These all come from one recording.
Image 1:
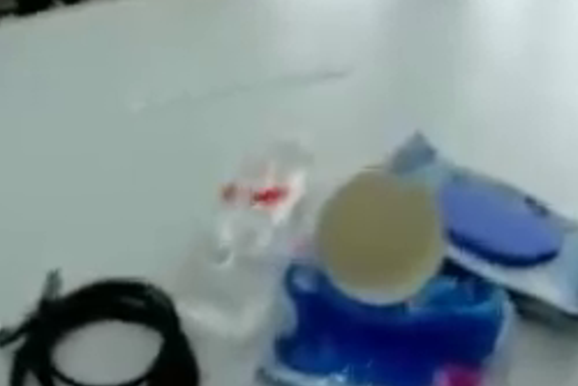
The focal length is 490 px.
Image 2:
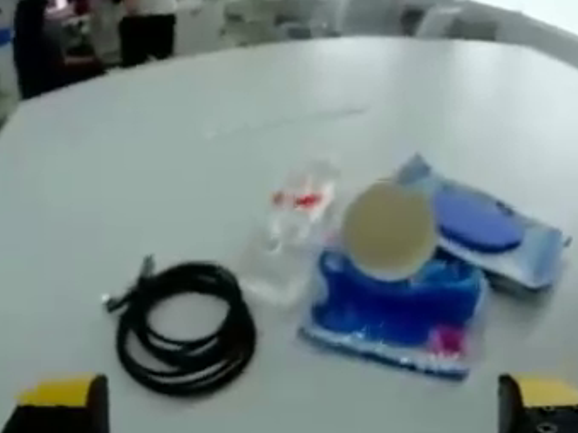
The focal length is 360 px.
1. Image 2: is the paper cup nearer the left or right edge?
right
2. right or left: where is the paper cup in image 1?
right
